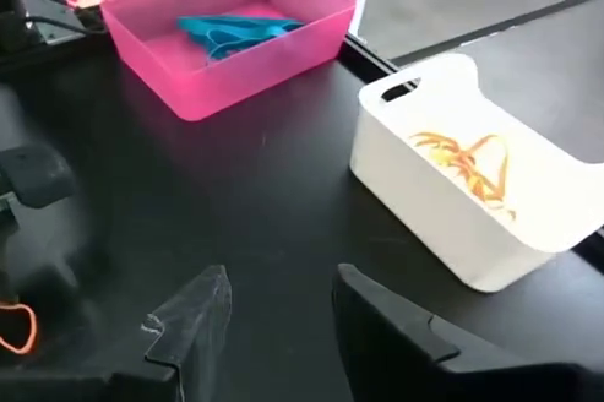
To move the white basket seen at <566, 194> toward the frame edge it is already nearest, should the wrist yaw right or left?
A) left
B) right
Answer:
A) left
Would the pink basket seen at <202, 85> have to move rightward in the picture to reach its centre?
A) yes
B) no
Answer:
A) yes
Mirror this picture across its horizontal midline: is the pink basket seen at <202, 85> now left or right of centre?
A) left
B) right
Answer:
A) left
